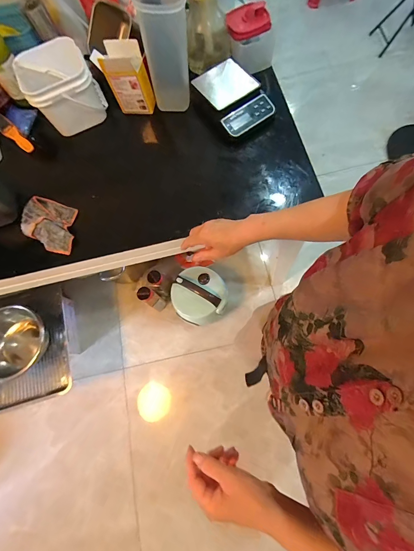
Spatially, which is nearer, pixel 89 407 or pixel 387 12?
pixel 89 407

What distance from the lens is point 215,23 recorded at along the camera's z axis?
725 millimetres

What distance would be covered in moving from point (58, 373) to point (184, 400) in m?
0.549

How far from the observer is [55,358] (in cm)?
112.7

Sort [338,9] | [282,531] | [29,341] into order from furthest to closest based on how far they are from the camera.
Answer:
[338,9] → [29,341] → [282,531]

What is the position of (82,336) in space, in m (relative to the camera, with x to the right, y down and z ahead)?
(-0.626, 0.307, 1.425)

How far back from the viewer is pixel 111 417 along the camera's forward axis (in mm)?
1309

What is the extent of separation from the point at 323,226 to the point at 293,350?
0.764ft

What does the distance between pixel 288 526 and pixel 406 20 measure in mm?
2697

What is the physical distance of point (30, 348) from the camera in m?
1.161

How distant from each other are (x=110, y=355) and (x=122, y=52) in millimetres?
1195

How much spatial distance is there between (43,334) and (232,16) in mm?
1235

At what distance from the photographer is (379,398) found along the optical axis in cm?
22.1

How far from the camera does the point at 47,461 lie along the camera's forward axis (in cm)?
125.1

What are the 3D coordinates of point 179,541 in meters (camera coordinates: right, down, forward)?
(-0.108, 1.056, 1.134)

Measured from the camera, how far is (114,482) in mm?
1261

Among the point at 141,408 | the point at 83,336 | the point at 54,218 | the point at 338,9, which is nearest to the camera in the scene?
the point at 54,218

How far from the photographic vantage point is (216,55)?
2.703 feet

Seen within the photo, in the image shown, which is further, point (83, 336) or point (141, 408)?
point (83, 336)

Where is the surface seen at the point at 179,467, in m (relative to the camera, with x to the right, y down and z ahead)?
(-0.117, 0.839, 1.237)

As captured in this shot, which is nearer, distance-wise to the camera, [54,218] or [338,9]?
[54,218]

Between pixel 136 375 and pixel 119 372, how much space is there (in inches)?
3.41

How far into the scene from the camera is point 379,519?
0.721ft
